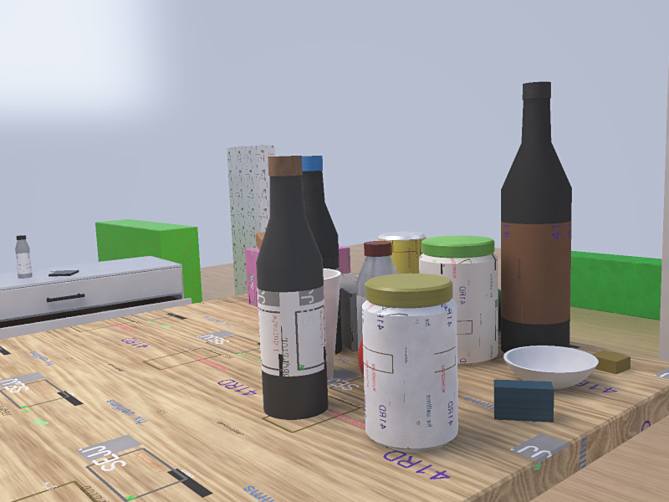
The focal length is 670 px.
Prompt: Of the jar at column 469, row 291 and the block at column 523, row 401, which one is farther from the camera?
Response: The jar.

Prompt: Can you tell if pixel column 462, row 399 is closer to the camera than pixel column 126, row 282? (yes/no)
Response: Yes.

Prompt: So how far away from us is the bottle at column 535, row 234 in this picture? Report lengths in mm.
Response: The camera is 720 mm from the bottle at column 535, row 234.

